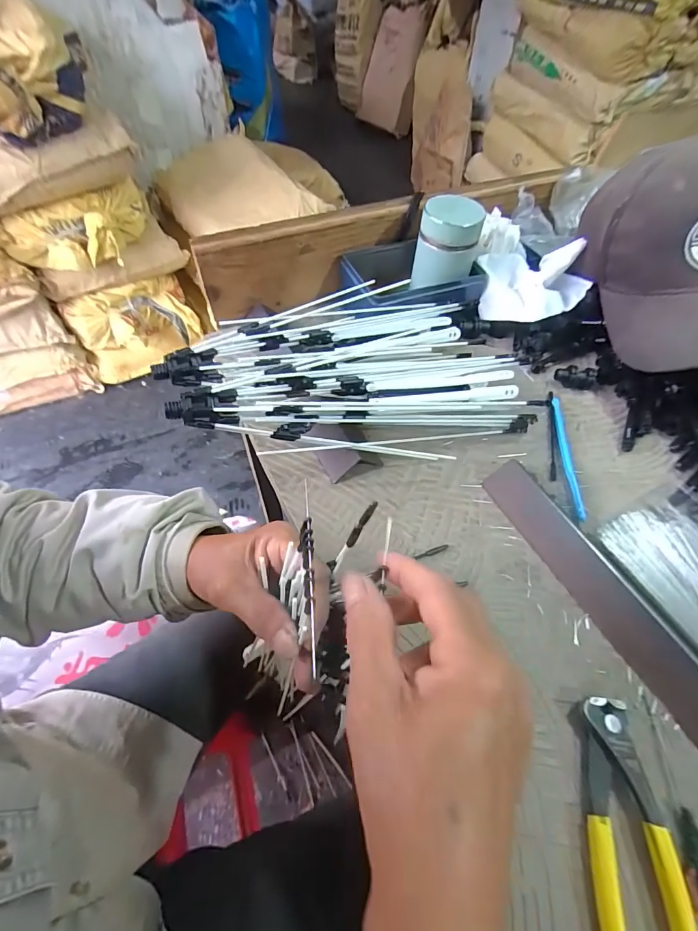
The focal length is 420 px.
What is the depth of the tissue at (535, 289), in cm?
47.9
